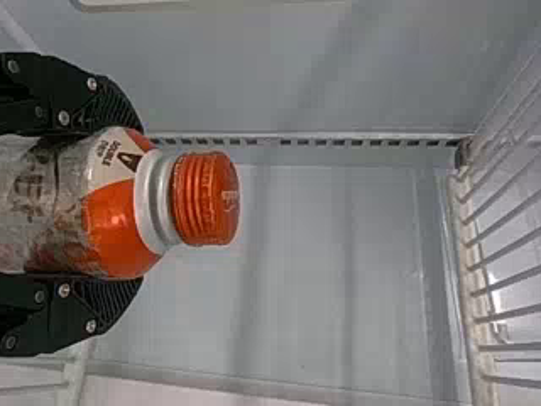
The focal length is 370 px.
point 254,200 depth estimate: 32.3 cm
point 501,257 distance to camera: 22.5 cm
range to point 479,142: 25.7 cm
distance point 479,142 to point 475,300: 10.7 cm
